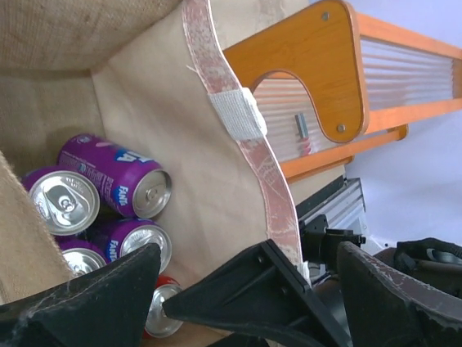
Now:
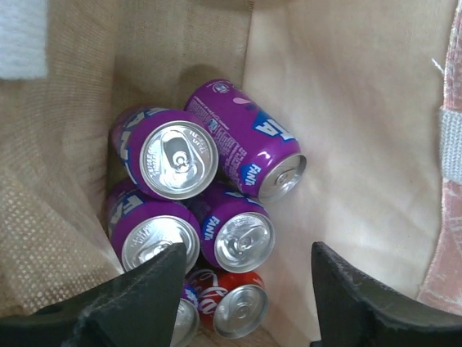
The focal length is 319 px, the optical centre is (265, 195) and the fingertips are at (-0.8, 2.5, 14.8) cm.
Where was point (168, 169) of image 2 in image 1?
[56, 212]
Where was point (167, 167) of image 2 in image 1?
[55, 211]
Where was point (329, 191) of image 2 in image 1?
[192, 191]
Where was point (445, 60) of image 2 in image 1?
[194, 65]
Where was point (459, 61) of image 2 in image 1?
[199, 63]
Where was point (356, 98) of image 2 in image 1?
[173, 112]
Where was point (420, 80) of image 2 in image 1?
[191, 81]
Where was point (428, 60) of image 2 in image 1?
[187, 67]
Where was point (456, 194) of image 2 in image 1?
[249, 149]
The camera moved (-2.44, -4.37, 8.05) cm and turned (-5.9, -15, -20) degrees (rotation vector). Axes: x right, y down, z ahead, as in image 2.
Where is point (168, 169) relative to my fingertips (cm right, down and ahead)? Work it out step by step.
In image 1: (56, 212)
Lens distortion: small
With the camera's turn undone = (56, 212) rotated by (5.9, 15, 20) degrees = (168, 128)
Parallax in y = 128 - 169 = -41 px
Pixels from centre = 128 - 195 = -67 px
Depth = (focal length × move down - pixels from centre × move ahead) / parallax = (319 × (-4.37) - (-67) × 8.05) / (-41) = (-1394.03 - (-539.35)) / (-41) = -854.68 / (-41) = 20.8 cm
Right of the camera = (x - centre x) × depth / focal length = (168 - 265) × 20.8 / 319 = -6.3 cm
Down from the camera = (y - centre y) × depth / focal length = (169 - 195) × 20.8 / 319 = -1.7 cm
From the fingertips = (right, down, depth) - fingertips = (-6.3, -1.7, 20.8) - (-0.8, 2.5, 14.8) = (-5.5, -4.2, 6.0) cm
Would the fingertips close on that exact spot? no
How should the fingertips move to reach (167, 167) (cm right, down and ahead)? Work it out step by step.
In image 1: (55, 211)
Lens distortion: small
With the camera's turn undone = (55, 211) rotated by (5.9, 15, 20) degrees = (168, 127)
Parallax in y = 127 - 167 = -40 px
Pixels from centre = 127 - 195 = -68 px
Depth = (focal length × move down - pixels from centre × move ahead) / parallax = (319 × (-4.37) - (-68) × 8.05) / (-40) = (-1394.03 - (-547.4)) / (-40) = -846.63 / (-40) = 21.2 cm
Right of the camera = (x - centre x) × depth / focal length = (167 - 265) × 21.2 / 319 = -6.5 cm
Down from the camera = (y - centre y) × depth / focal length = (167 - 195) × 21.2 / 319 = -1.9 cm
From the fingertips = (right, down, depth) - fingertips = (-6.5, -1.9, 21.2) - (-0.8, 2.5, 14.8) = (-5.7, -4.4, 6.4) cm
Would the fingertips close on that exact spot? no
